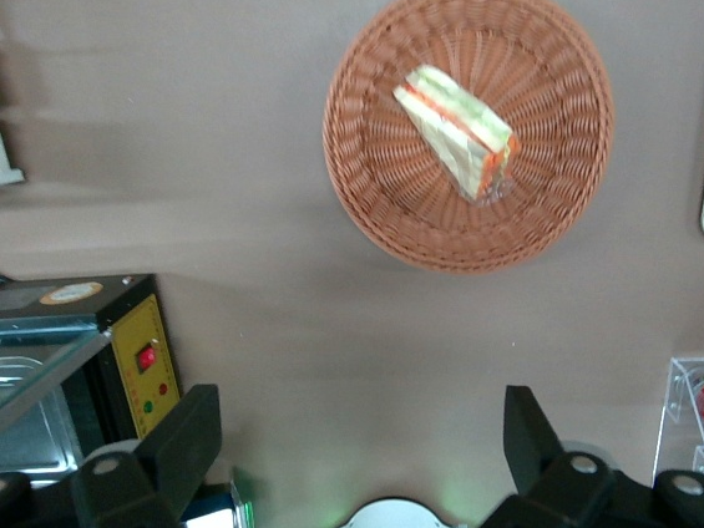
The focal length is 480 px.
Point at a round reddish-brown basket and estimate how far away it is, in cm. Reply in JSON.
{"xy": [505, 41], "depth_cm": 50.3}
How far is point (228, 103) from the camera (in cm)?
53.7
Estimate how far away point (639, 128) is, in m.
0.534
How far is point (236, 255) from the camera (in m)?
0.591
